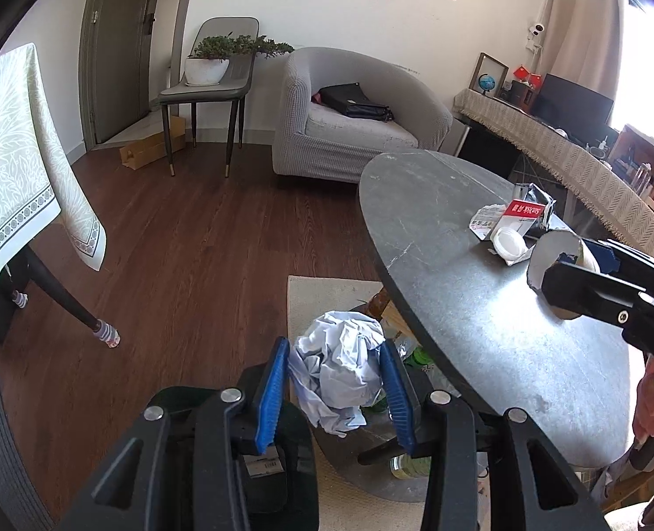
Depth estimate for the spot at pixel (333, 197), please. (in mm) 1221
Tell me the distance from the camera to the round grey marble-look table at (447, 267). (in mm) 177
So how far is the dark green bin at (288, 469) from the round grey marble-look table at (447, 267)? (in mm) 518
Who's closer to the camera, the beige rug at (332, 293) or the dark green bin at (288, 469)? dark green bin
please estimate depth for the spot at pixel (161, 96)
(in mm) 854
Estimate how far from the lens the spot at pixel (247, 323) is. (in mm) 691
